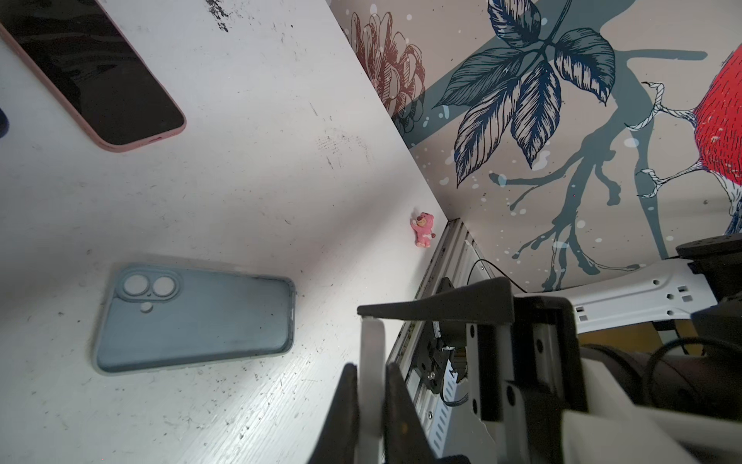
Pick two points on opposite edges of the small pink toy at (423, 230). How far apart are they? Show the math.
Physical size: about 6.4 cm
Edges: (421, 213), (425, 247)
Apparent size = sqrt((425 - 421)^2 + (247 - 213)^2) = 34 px
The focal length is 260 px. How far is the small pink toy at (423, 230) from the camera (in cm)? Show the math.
Depth = focal length * physical size / apparent size = 260 * 6.4 / 34 = 48.9 cm
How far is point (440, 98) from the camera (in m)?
0.575
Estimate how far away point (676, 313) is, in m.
0.313
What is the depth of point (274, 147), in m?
0.338
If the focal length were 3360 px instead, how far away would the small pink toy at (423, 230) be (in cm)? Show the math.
Depth = focal length * physical size / apparent size = 3360 * 6.4 / 34 = 632.5 cm
